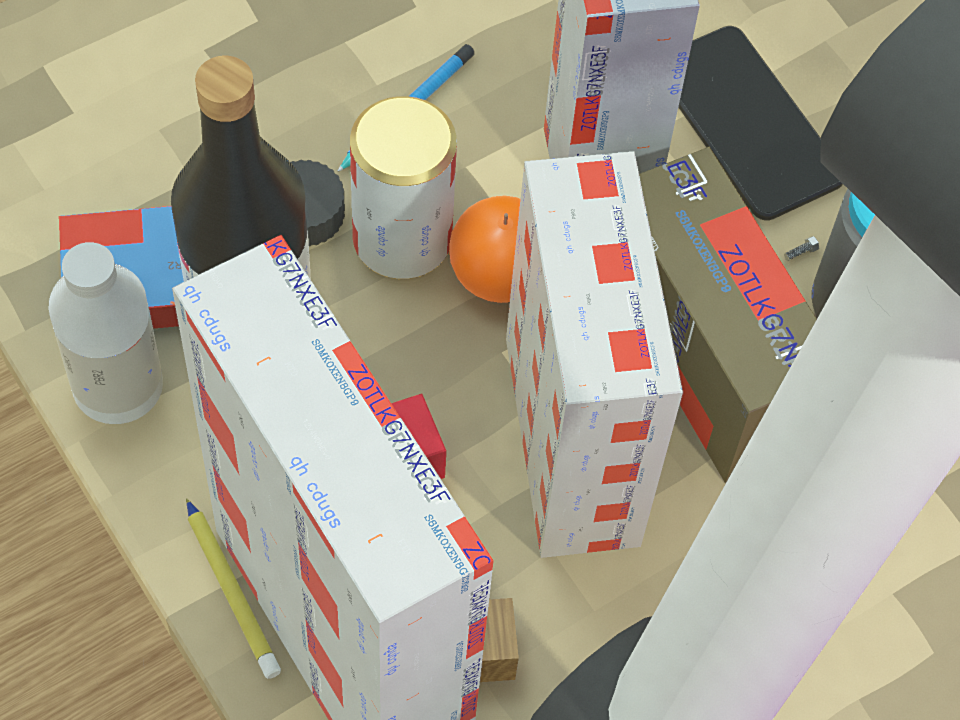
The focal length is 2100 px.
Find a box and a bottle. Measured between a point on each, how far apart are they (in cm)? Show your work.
Box: pixel (721, 302), depth ≈ 127.0 cm
Bottle: pixel (105, 336), depth ≈ 123.3 cm
Difference across the image ≈ 36.7 cm
Depth difference = 127.0 − 123.3 = 3.7 cm
Straight-line distance = √(difference across the image² + depth difference²) = √(36.7² + 3.7²) = 36.9 cm
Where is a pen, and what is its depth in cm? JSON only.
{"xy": [233, 592], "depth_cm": 126.7}
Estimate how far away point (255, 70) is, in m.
1.459
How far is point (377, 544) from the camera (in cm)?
96.9
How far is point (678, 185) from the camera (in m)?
1.308
